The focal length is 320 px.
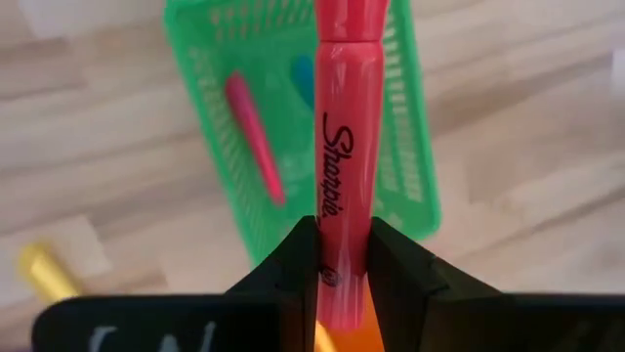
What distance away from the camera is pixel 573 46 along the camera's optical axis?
257 millimetres

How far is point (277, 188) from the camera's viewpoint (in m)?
0.217

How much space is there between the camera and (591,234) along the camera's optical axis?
32.1 centimetres

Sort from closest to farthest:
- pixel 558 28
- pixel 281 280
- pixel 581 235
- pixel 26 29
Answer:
pixel 281 280 < pixel 26 29 < pixel 558 28 < pixel 581 235

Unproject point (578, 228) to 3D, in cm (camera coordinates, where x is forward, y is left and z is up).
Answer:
(31.3, -26.4, -4.9)

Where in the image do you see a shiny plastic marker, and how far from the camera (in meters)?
[347,147], 0.083 meters

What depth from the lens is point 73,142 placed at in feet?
0.619

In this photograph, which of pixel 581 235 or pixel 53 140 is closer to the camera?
pixel 53 140

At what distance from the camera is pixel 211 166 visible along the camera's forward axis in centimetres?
21.1

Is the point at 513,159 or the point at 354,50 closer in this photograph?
the point at 354,50

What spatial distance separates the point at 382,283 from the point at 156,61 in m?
0.182

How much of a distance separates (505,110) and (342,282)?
23.4 cm

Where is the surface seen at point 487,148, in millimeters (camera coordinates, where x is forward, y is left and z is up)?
(260, -143, 26)

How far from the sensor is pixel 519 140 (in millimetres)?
267

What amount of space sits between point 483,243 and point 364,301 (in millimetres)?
231

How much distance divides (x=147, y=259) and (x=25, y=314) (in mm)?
84

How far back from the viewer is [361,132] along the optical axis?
81 millimetres

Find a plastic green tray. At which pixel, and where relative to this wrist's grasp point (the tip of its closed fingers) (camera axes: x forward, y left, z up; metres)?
[410, 157], offset (0.083, -0.048, 0.032)

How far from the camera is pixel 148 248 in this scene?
21.7 cm
